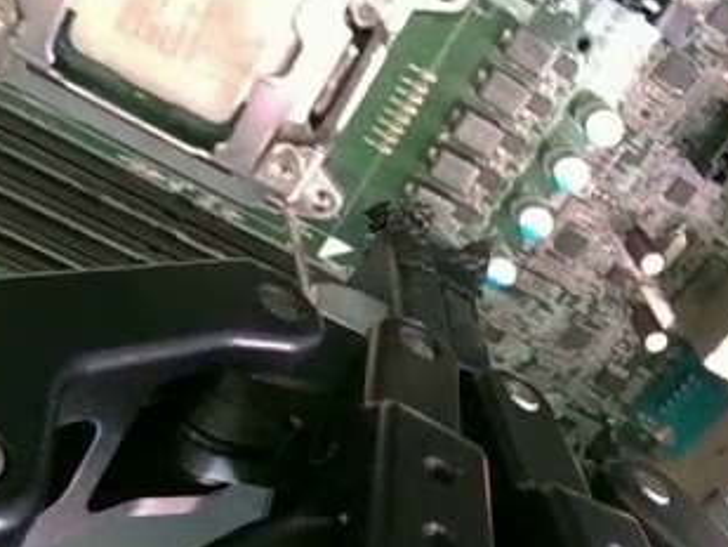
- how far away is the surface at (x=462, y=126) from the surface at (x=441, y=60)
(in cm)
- 1.5 centimetres.
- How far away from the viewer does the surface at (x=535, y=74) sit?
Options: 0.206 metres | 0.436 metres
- 0.206 metres
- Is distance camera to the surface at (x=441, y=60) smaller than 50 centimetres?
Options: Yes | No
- Yes
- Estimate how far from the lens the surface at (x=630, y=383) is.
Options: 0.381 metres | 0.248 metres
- 0.248 metres
